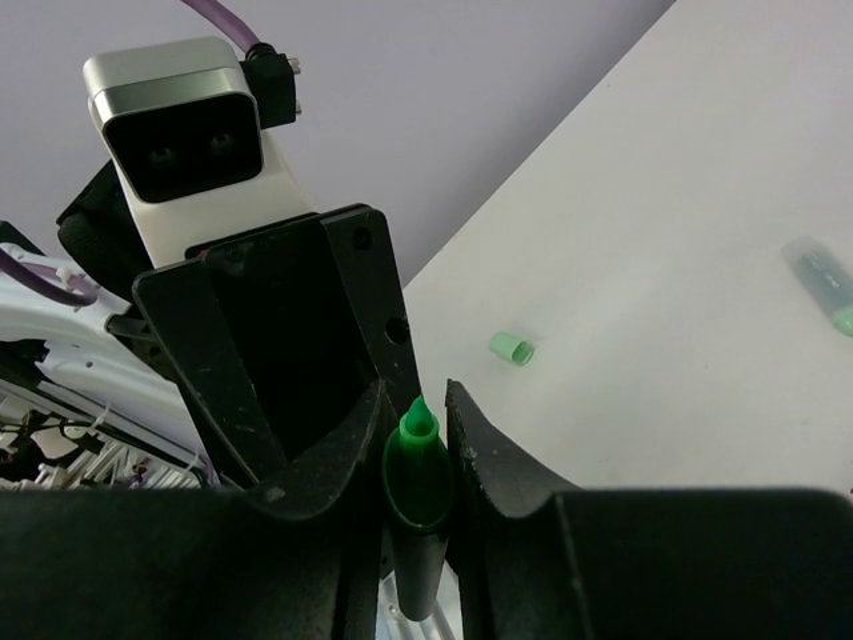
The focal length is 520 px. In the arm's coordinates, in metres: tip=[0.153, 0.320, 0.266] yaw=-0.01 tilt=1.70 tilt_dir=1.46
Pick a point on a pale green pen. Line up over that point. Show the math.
Pale green pen: at (816, 278)
Spot straight below the gripper: below the image
Error right in the image ≈ 0.155 m
Error up in the image ≈ 0.188 m
Image right, in the arm's axes = (cos(yaw), sin(yaw)) = (cos(-0.01), sin(-0.01)) = (1.000, -0.010)
Image up, in the arm's axes = (-sin(yaw), cos(yaw)) = (0.010, 1.000)
Move = error right · image right + error up · image up = 0.155 · (1.000, -0.010) + 0.188 · (0.010, 1.000) = (0.157, 0.186) m
Target = tip + move = (0.153, 0.320) + (0.157, 0.186) = (0.310, 0.506) m
Length of the move = √(0.157² + 0.186²) = 0.243 m
Lined up before moving (within 0.02 m)? 0.243 ≥ 0.02, so no
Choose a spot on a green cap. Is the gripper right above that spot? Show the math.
Green cap: at (511, 350)
Spot straight below the gripper: below the image
Error right in the image ≈ -0.074 m
Error up in the image ≈ 0.260 m
Image right, in the arm's axes = (cos(yaw), sin(yaw)) = (cos(-0.01), sin(-0.01)) = (1.000, -0.010)
Image up, in the arm's axes = (-sin(yaw), cos(yaw)) = (0.010, 1.000)
Move = error right · image right + error up · image up = -0.074 · (1.000, -0.010) + 0.260 · (0.010, 1.000) = (-0.071, 0.261) m
Target = tip + move = (0.153, 0.320) + (-0.071, 0.261) = (0.082, 0.581) m
Length of the move = √((-0.071)² + 0.261²) = 0.270 m
Lined up (within 0.02 m)? 0.270 ≥ 0.02, so no
